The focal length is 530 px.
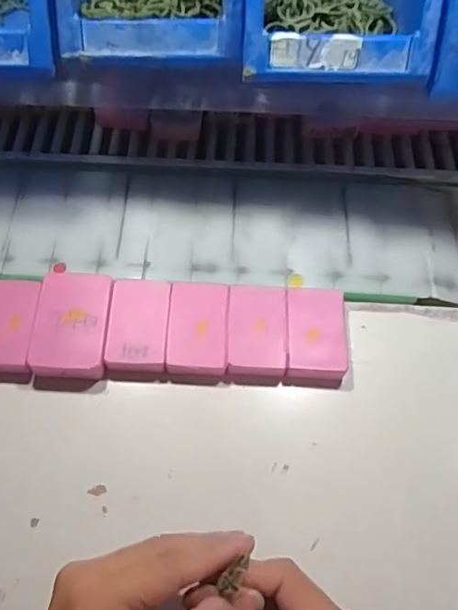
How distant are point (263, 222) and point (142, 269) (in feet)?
0.366

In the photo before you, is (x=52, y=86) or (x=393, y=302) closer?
(x=52, y=86)

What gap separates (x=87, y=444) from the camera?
365 millimetres

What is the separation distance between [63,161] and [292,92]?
0.225m

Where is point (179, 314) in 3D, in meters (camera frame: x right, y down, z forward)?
(-0.037, 0.007, 0.397)

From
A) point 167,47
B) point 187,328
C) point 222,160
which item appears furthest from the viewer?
point 222,160

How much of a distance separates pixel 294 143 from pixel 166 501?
337 millimetres

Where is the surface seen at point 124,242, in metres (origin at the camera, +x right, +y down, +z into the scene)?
(-0.087, -0.052, 0.436)

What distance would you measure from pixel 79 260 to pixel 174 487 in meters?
0.193

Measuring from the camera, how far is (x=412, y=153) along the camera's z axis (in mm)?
505

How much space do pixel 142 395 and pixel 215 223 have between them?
160 mm

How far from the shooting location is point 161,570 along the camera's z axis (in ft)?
0.823

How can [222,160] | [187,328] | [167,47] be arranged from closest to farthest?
[167,47]
[187,328]
[222,160]

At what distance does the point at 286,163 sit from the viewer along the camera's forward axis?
1.630 feet

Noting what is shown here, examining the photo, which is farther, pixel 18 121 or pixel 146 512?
pixel 18 121

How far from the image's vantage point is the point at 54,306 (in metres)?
0.385

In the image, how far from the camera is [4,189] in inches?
17.95

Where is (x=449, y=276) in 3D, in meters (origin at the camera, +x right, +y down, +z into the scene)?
(0.176, -0.023, 0.437)

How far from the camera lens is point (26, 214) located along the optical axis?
1.453ft

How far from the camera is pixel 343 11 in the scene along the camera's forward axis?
1.247ft

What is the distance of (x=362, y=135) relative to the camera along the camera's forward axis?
51.4 cm

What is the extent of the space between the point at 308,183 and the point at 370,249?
8.3cm

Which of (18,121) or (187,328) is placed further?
(18,121)
